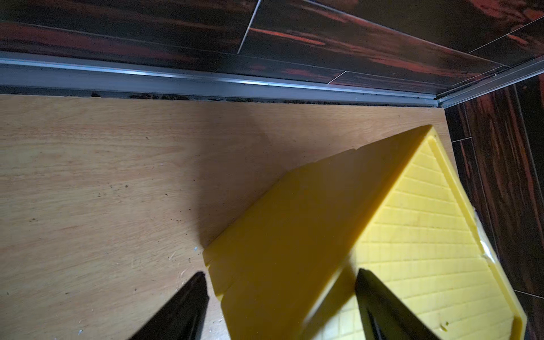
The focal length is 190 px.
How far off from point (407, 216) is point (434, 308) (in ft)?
0.201

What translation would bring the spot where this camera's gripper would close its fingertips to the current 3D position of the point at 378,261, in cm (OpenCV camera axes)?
(5.5, -0.5, 1.0)

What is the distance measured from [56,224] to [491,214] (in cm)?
99.6

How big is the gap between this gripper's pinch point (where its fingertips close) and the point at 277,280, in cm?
1.8

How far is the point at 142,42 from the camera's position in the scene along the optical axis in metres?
0.237

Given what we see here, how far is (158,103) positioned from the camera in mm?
269

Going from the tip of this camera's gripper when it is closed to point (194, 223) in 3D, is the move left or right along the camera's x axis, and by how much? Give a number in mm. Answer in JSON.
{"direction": "left", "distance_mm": 119}

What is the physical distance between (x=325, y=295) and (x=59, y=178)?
30.1 centimetres

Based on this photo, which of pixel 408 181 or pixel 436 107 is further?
pixel 436 107

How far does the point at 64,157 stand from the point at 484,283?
1.429ft

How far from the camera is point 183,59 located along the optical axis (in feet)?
0.912

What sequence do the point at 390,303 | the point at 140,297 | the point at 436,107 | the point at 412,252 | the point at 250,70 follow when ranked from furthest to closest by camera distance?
the point at 436,107, the point at 250,70, the point at 140,297, the point at 412,252, the point at 390,303

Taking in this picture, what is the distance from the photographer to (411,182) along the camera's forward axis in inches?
5.11

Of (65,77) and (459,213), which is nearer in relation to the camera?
(459,213)

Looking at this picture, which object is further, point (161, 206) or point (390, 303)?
point (161, 206)

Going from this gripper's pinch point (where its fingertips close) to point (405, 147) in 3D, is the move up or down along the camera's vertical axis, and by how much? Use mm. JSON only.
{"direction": "up", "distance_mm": 69}

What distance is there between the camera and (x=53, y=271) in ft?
0.666

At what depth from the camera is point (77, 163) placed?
0.223 m

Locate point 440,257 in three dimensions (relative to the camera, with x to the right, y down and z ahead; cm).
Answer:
(11.7, 5.8, 13.8)

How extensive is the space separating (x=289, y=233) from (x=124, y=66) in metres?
0.313

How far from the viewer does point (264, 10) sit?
219mm

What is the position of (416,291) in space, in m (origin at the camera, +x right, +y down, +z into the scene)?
(0.087, 0.071, 0.120)

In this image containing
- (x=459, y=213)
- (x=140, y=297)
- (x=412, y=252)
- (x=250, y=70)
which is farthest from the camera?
(x=250, y=70)

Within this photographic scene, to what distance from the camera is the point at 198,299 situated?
0.085 m

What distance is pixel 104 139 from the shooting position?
0.238m

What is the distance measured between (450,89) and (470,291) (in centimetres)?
69.5

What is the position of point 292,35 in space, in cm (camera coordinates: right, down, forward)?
(2.0, -17.7, 26.4)
